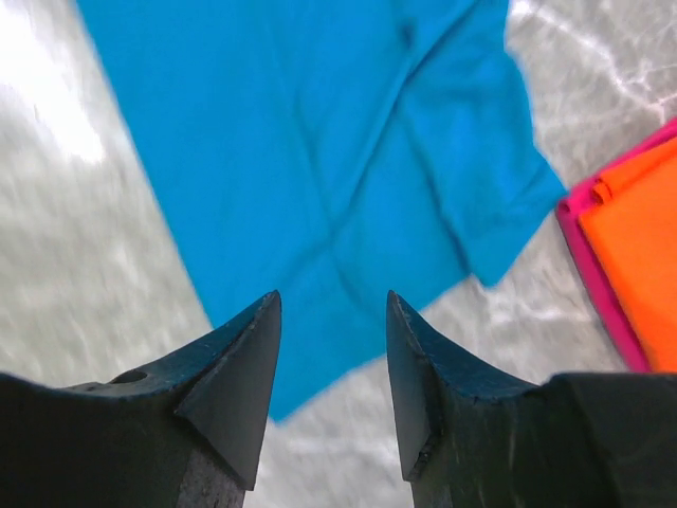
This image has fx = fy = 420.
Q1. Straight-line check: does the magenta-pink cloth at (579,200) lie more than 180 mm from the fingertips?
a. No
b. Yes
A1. b. Yes

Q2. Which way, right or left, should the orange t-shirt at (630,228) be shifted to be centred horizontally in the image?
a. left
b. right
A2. a. left

